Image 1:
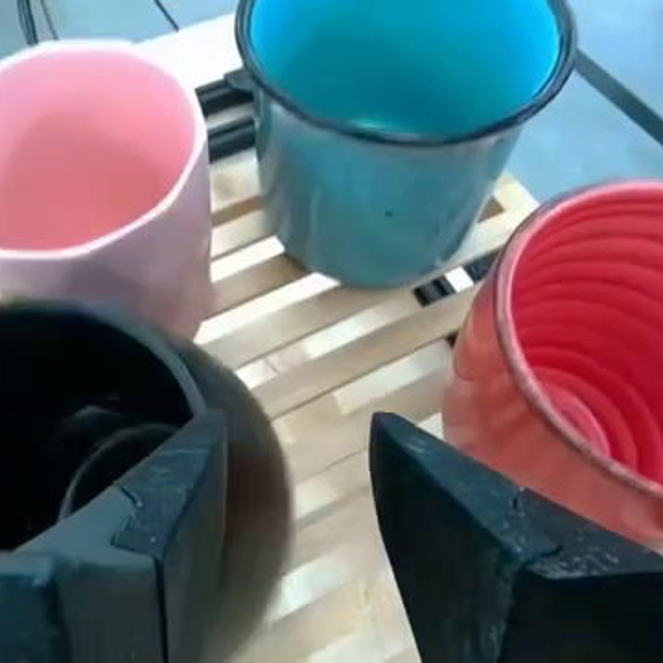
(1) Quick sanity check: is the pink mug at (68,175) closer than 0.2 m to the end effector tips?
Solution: Yes.
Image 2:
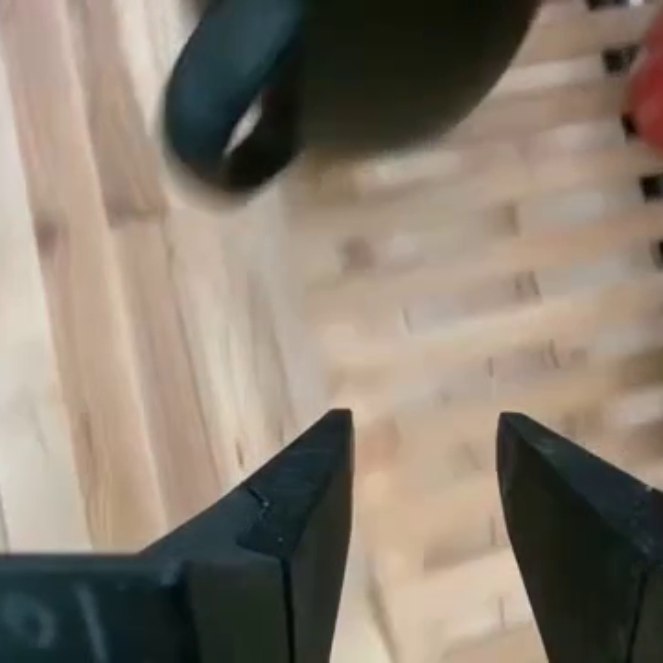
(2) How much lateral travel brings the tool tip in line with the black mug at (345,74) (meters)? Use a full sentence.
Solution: The left/right gap between the gripper fingers and the black mug at (345,74) measures 0.017 m left.
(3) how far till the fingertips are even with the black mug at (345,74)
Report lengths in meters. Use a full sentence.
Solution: The approach-axis offset between the TCP and the black mug at (345,74) is 0.071 m.
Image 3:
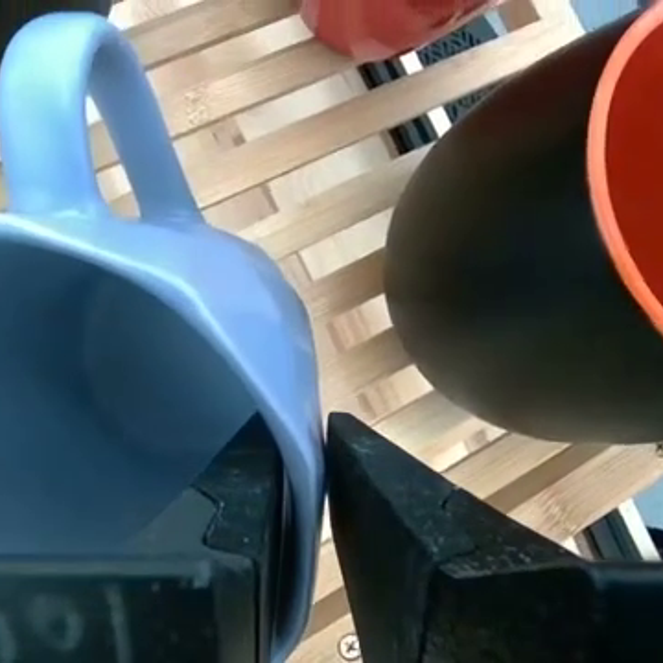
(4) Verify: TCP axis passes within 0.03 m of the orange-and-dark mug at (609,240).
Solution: No.
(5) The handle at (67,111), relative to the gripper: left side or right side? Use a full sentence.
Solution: In the photo, the handle at (67,111) is found to the left of the gripper.
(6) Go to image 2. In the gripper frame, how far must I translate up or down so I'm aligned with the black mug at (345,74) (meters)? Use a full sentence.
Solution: In the wrist camera image, the vertical offset of the black mug at (345,74) from the gripper's pointing line is 0.064 m up.
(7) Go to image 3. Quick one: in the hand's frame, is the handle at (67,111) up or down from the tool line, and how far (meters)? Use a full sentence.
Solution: According to the wrist camera, the handle at (67,111) sits relative to the claw's center line at 0.056 m up.
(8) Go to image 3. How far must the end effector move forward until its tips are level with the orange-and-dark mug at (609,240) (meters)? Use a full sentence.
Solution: Depth-wise, along the approach, the orange-and-dark mug at (609,240) lies in front of the fingers by 0.015 m.
